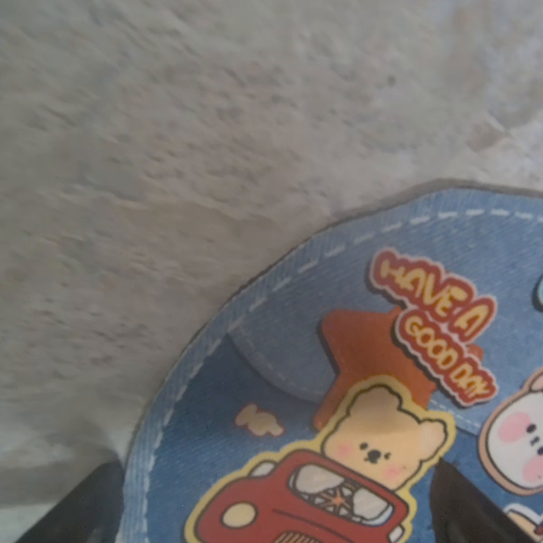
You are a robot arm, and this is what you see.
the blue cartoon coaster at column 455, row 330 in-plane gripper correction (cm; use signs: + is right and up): 4.6, 2.9
